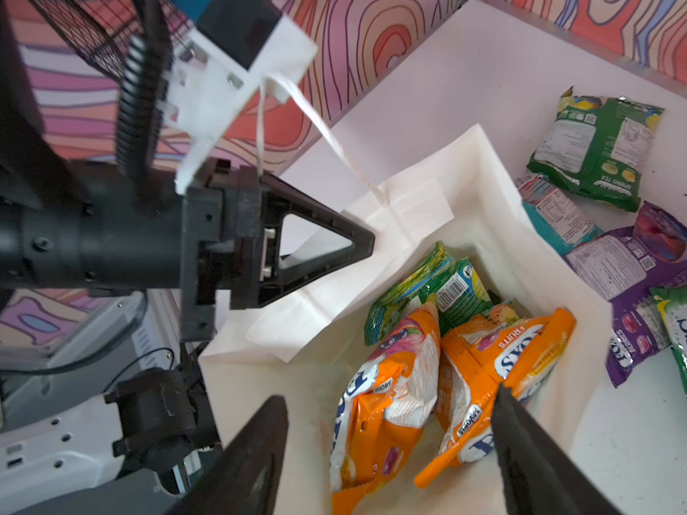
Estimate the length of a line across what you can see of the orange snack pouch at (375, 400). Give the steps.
Real size ≈ 5.9 cm
Edges: (346, 388), (426, 422)
Size in the image = √((426 − 346)² + (422 − 388)²) = 87 px
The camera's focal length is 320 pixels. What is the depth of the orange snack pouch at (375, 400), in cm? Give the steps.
Depth = focal length × real size ÷ size in the image = 320 × 5.9 ÷ 87 = 21.7 cm
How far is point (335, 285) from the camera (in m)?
0.218
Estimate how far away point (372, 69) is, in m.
0.647
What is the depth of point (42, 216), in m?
0.133
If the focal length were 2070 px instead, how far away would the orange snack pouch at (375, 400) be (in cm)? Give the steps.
Depth = focal length × real size ÷ size in the image = 2070 × 5.9 ÷ 87 = 140.4 cm
